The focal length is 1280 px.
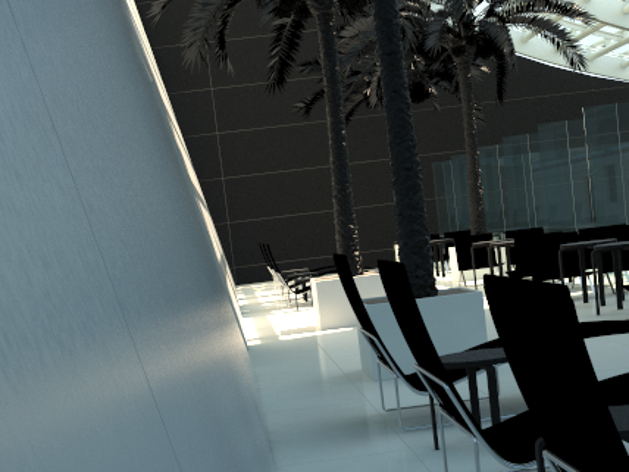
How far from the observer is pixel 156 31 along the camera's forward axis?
3573cm

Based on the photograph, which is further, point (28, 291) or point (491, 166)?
point (491, 166)

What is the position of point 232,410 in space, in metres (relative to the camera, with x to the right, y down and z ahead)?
(-0.28, 0.61, 4.42)

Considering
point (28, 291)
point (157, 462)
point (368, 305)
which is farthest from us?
point (368, 305)

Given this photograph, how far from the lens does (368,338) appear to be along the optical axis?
8.88m

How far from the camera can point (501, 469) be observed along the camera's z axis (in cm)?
650

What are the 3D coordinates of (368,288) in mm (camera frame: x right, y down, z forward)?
(705, 707, 16845)

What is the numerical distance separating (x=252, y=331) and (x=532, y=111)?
20273 mm

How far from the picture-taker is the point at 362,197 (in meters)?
36.1

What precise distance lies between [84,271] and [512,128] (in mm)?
35431

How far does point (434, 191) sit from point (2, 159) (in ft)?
115

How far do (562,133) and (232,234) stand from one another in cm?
1506

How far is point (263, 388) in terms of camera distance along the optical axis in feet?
36.5

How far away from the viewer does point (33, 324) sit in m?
1.08

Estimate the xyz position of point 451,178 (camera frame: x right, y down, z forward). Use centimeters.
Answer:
(358, -145, 3372)

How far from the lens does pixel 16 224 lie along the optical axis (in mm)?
1191

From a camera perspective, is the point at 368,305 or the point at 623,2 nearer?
the point at 368,305

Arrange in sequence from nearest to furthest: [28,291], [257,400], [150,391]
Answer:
[28,291] → [150,391] → [257,400]

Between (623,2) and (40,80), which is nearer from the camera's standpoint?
(40,80)

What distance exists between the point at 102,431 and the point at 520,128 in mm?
35800

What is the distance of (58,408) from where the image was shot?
1046 millimetres

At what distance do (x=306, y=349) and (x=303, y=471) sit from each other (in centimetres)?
731

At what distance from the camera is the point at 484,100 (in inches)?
1431
